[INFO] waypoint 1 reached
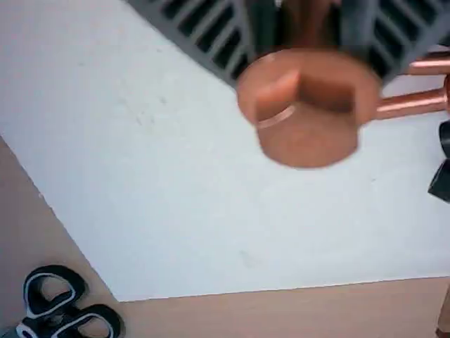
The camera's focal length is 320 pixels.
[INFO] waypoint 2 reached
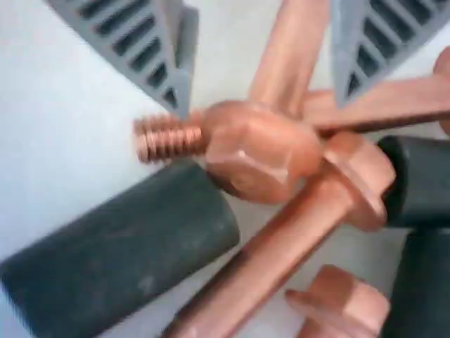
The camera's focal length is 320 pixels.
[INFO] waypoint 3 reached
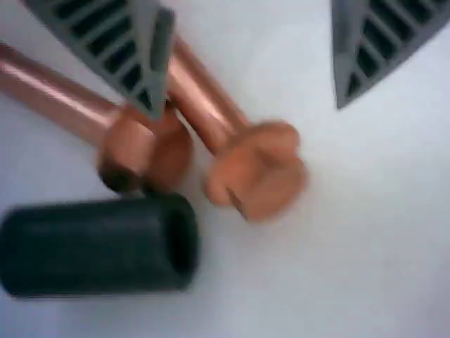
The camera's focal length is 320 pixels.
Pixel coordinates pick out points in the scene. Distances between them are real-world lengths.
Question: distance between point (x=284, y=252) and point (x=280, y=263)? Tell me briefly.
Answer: Somewhere around 0.6 centimeters.

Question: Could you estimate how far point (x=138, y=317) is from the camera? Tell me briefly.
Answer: Roughly 16.5 centimeters.

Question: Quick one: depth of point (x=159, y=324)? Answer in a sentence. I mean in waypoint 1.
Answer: I'd estimate 23.6 centimeters.

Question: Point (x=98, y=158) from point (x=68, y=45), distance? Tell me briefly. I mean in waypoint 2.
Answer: About 5.6 centimeters, straight-line.

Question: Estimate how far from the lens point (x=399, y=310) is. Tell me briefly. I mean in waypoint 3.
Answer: Estimated at 18.6 centimeters.

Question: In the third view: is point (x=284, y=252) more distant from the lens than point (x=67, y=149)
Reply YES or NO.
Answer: YES

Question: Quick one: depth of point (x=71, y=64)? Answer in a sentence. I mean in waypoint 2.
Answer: Point (x=71, y=64) sits about 15.6 centimeters away.

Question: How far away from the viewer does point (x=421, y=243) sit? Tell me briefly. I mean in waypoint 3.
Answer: Estimated at 18.3 centimeters.

